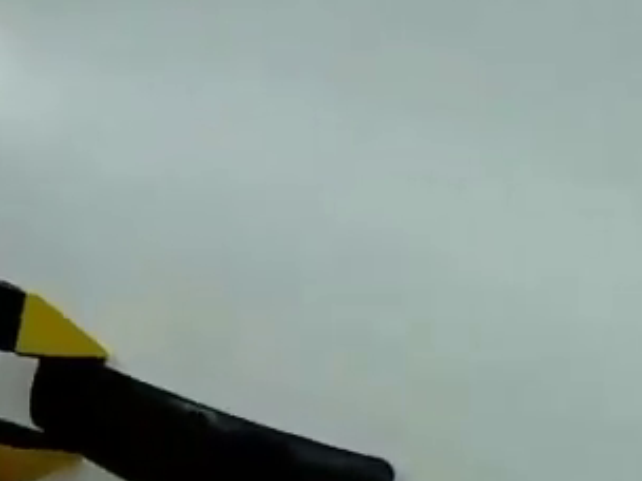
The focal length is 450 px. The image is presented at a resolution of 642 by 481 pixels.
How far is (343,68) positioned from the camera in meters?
0.19

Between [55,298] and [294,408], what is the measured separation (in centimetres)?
13.0

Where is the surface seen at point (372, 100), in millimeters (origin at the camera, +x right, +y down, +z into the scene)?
(21, -59, 181)

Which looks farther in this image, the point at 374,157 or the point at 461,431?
the point at 374,157

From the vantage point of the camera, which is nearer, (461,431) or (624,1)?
(461,431)

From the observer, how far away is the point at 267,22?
21.5cm

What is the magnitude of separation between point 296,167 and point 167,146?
0.222ft

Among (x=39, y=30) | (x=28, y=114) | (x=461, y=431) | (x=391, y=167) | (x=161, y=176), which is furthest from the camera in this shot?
(x=39, y=30)

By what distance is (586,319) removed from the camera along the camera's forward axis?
0.429 ft

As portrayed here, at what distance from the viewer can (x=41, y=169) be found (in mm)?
221

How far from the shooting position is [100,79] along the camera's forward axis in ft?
0.77

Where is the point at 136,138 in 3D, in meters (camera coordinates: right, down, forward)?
(-0.092, -0.053, 0.207)

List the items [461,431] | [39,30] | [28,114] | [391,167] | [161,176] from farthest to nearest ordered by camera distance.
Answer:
[39,30]
[28,114]
[161,176]
[391,167]
[461,431]

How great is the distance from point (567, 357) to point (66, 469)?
208 millimetres

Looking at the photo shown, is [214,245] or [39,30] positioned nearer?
[214,245]

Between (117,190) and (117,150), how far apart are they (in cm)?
2.5

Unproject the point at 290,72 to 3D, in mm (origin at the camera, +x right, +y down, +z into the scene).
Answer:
(-14, -78, 197)

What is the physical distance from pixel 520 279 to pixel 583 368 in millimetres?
38

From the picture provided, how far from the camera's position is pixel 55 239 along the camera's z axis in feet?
0.65

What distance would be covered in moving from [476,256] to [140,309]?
0.434 feet

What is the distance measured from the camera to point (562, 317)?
0.13 m

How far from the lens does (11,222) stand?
0.704ft

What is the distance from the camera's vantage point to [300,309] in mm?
156
